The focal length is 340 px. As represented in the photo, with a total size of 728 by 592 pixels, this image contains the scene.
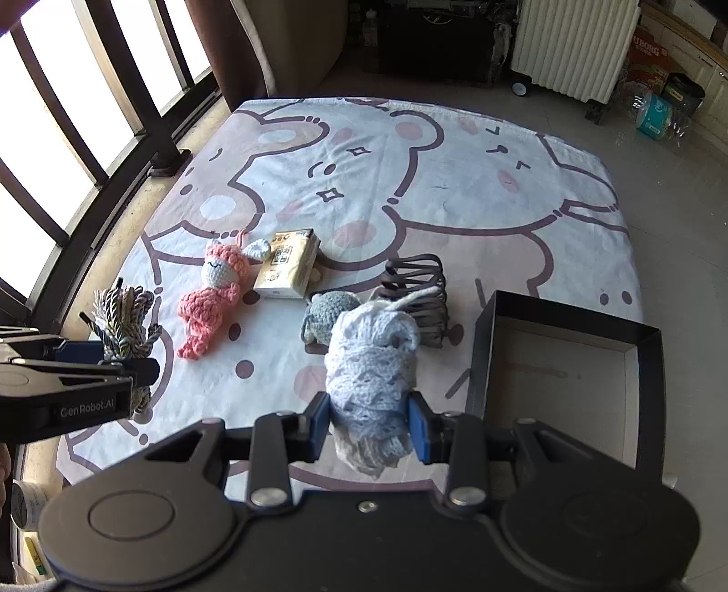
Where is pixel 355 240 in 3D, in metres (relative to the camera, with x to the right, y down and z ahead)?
(-0.018, -0.087, 0.388)

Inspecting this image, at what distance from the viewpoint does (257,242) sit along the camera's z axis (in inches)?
13.89

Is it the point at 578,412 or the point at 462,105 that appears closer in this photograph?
the point at 578,412

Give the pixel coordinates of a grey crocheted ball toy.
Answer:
(330, 309)

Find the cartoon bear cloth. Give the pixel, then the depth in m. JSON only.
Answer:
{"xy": [409, 181], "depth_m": 0.431}

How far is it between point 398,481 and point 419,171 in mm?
389

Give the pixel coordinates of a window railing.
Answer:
[91, 136]

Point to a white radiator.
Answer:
[573,46]

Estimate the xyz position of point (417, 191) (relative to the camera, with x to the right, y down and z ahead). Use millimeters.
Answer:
(61, -163, 422)

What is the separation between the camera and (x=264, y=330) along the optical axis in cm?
34.8

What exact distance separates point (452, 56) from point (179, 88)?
0.76 meters

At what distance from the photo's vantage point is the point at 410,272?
35.2 centimetres

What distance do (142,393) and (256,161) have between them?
41.2 cm

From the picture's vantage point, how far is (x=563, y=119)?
80.2 centimetres

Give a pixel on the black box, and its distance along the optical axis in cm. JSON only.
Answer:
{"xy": [487, 345], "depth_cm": 26.9}

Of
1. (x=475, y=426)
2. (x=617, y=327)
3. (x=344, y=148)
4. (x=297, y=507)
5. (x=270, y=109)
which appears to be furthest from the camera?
(x=270, y=109)

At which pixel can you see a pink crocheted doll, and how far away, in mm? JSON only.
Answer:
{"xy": [213, 297], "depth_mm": 329}

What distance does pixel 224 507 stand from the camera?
50 mm

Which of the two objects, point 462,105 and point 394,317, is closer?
point 394,317

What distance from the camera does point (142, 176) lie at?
572 millimetres

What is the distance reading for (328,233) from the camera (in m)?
0.40

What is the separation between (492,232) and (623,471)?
0.38 m

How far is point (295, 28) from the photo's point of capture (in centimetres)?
54.6
